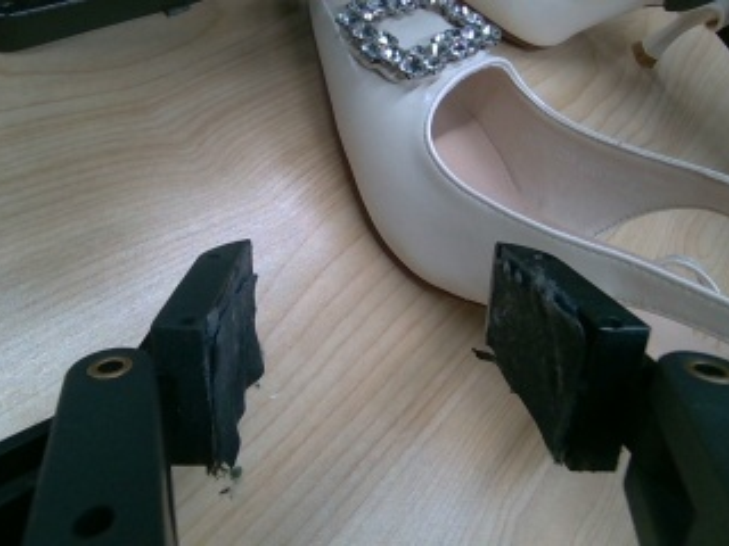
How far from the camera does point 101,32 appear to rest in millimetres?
159

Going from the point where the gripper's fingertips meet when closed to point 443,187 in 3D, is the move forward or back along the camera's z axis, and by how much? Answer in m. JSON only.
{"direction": "forward", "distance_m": 0.045}

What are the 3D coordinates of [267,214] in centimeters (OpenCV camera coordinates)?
(-3.3, -2.0, 16.5)

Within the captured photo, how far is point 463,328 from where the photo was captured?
0.188 metres

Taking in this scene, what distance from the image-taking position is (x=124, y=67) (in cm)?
15.8

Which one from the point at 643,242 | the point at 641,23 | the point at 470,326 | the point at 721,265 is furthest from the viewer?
the point at 641,23

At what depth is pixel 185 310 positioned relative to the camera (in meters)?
0.074

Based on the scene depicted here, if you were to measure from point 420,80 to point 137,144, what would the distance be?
0.309 ft

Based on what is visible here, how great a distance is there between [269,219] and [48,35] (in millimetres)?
90

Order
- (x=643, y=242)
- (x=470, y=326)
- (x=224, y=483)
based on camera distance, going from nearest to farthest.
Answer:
1. (x=224, y=483)
2. (x=470, y=326)
3. (x=643, y=242)

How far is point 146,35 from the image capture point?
16.7 cm

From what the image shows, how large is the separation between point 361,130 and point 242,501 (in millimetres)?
121

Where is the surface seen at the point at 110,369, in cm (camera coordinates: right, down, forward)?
(-3.7, 1.4, 6.8)

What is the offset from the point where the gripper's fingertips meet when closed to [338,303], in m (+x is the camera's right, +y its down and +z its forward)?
(-0.010, 0.008, 0.054)

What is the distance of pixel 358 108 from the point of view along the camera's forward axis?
0.557ft

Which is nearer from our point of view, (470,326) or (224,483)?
(224,483)

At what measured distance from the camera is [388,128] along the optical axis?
164mm

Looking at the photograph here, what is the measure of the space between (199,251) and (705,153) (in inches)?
13.47

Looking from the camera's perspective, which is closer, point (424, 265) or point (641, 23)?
point (424, 265)

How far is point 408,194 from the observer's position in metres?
0.163

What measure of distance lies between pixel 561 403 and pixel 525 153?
0.143 m

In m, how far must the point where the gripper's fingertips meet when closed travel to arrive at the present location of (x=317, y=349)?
0.051

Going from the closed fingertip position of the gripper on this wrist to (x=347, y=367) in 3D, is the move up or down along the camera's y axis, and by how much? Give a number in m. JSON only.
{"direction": "down", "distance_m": 0.028}

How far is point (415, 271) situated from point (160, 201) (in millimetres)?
89

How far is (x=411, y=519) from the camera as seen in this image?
0.493 ft

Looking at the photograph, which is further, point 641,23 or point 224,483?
point 641,23

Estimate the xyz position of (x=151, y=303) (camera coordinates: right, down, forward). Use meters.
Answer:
(-0.060, 0.009, 0.136)
